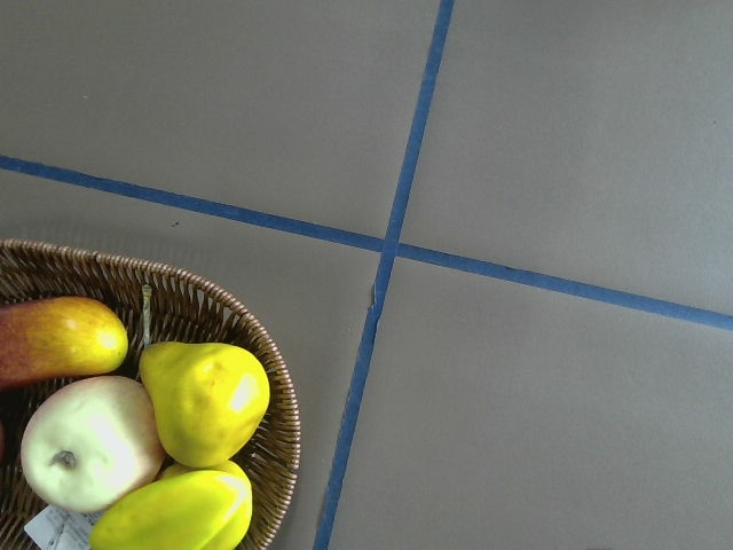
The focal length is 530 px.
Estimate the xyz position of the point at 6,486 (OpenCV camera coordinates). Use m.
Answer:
(-0.254, 0.150, 0.369)

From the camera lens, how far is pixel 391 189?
38.9 centimetres

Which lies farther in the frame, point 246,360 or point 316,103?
point 316,103

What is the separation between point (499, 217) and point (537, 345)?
96 millimetres

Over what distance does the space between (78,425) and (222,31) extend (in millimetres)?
294

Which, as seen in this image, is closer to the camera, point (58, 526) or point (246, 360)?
point (246, 360)

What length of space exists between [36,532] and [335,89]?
0.370m

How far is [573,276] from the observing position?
0.380 meters

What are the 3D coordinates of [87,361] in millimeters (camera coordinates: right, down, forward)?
(-176, 56, 333)

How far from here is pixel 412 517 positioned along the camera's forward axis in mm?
373

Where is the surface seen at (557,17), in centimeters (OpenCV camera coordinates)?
(14.1, -19.0, 39.3)

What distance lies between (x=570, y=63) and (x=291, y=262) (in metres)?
0.253

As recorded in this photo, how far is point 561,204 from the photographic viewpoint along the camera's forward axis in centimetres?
38.4

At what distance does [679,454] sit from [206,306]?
0.344 meters

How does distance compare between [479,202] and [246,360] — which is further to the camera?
[479,202]

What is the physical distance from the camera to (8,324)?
32.5 cm

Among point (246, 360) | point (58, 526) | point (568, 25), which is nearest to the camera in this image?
point (246, 360)

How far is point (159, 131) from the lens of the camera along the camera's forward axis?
1.303ft

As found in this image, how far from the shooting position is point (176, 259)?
390mm

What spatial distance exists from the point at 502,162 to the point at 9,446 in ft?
1.326

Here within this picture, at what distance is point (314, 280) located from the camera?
1.266 feet

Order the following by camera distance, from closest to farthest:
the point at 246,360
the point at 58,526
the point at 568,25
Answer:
the point at 246,360, the point at 58,526, the point at 568,25

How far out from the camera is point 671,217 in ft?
1.249
